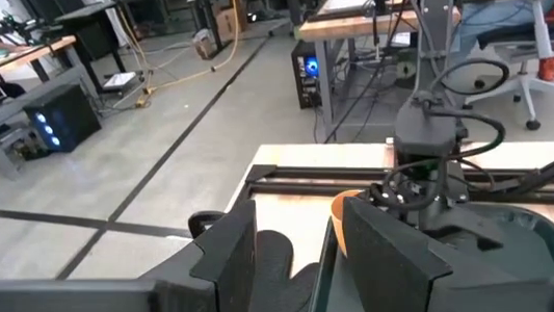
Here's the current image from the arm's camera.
How much distance lies between point x=161, y=70 and point x=2, y=274, point to point?
(1) 1.62 metres
(2) 2.35 metres
(3) 3.40 metres
(3)
By what amount is point x=158, y=191 deeper than point x=318, y=160?
(1) 1.56 metres
(2) 3.14 metres
(3) 0.77 metres
(4) 6.33 metres
(1)
what depth is point x=161, y=70 at
(1) 4.75 metres
(2) 2.78 metres
(1)
Range to point x=217, y=153?
(1) 0.65 metres
(2) 1.31 metres
(3) 2.63 metres
(4) 0.32 metres
(3)
